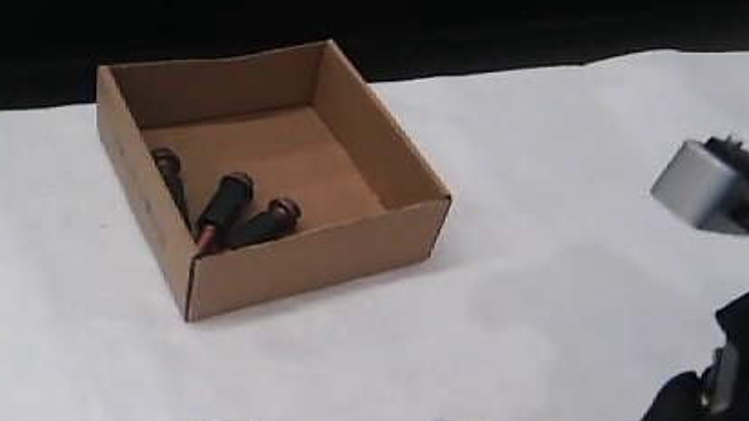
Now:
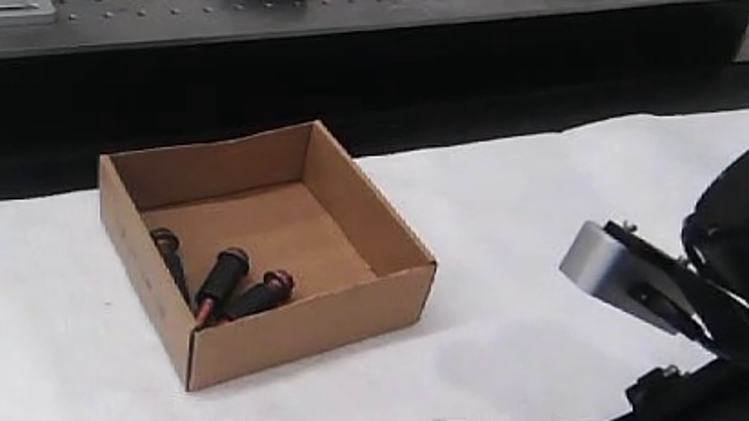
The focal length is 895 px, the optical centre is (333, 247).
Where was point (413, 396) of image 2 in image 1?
[425, 333]
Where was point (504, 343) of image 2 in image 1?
[516, 284]
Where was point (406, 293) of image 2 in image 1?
[418, 227]
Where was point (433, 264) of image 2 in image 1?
[448, 198]
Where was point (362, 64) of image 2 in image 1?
out of view
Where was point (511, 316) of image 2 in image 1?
[525, 256]
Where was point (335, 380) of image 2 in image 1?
[341, 315]
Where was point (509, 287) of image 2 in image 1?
[524, 226]
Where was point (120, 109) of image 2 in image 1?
[122, 18]
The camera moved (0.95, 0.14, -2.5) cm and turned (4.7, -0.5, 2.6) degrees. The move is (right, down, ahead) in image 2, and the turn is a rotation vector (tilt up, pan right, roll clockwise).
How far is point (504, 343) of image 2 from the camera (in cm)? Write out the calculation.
In image 1: (516, 284)
Lens distortion: small
Without the rotation = (516, 284) rotated by (-4.7, 0.5, -2.6) degrees = (529, 349)
Disparity in x = 529 - 504 = 25 px
Pixels from centre = 529 - 333 = 196 px
Depth = (focal length · move right - pixels from centre · move ahead) / disparity = (895 · 0.95 - 196 · (-2.5)) / 25 = (850.25 - (-490)) / 25 = 1340.25 / 25 = 53.6 cm
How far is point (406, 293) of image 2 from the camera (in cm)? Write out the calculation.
In image 1: (418, 227)
Lens distortion: small
Without the rotation = (418, 227) rotated by (-4.7, 0.5, -2.6) degrees = (427, 296)
Disparity in x = 427 - 406 = 21 px
Pixels from centre = 427 - 333 = 94 px
Depth = (focal length · move right - pixels from centre · move ahead) / disparity = (895 · 0.95 - 94 · (-2.5)) / 21 = (850.25 - (-235)) / 21 = 1085.25 / 21 = 51.7 cm
